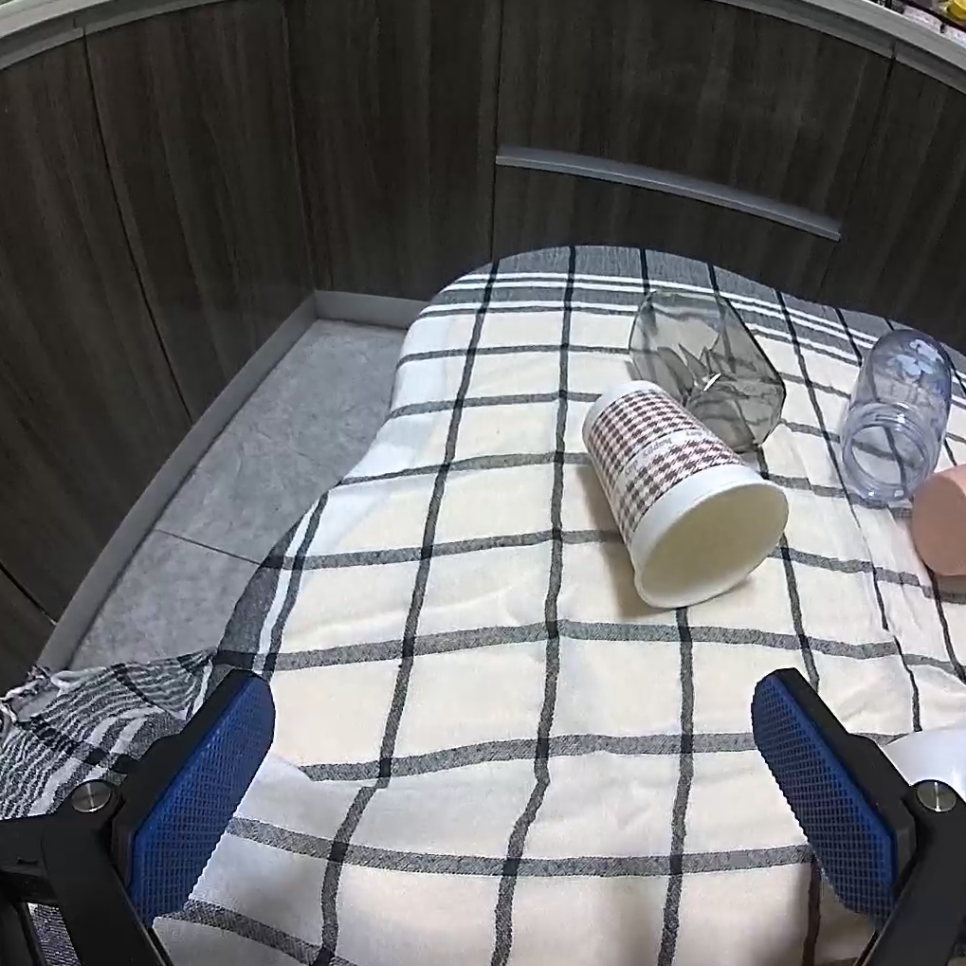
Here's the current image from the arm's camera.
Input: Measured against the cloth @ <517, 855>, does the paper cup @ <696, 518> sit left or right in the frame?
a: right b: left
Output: a
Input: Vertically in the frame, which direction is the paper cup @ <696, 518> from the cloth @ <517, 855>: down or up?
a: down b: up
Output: b
